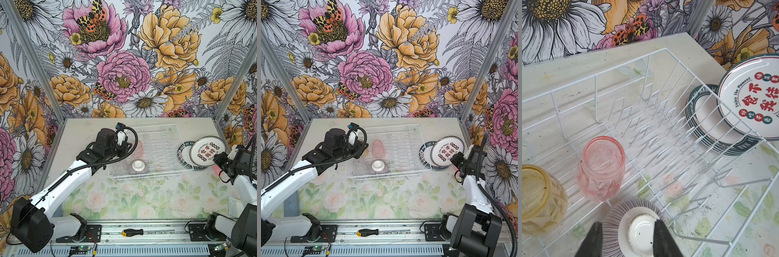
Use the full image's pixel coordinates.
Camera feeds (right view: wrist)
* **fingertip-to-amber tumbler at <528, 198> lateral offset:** left: 0.11 m
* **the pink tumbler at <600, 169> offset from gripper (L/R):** left: 0.04 m
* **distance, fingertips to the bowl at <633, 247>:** 0.16 m
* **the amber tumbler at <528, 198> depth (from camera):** 0.20 m
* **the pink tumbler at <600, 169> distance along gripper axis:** 0.13 m
